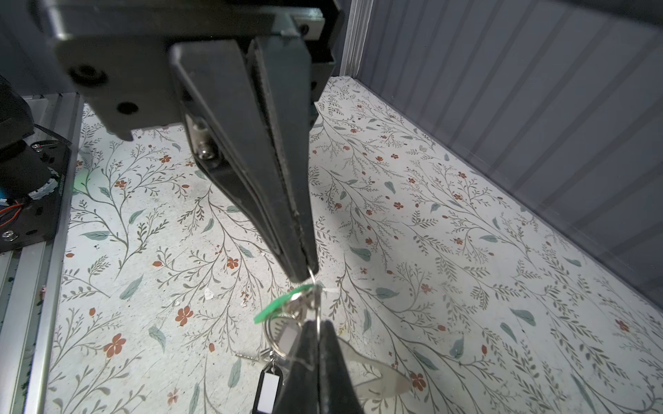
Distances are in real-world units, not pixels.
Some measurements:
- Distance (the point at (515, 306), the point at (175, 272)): 0.453 m.
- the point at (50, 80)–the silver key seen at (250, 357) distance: 0.699 m.
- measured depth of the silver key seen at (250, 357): 0.243 m.
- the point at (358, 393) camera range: 0.235 m.
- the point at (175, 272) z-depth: 0.291 m.
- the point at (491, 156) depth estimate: 0.522 m.
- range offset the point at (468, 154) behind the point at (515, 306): 0.247 m.
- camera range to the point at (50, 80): 0.502 m.
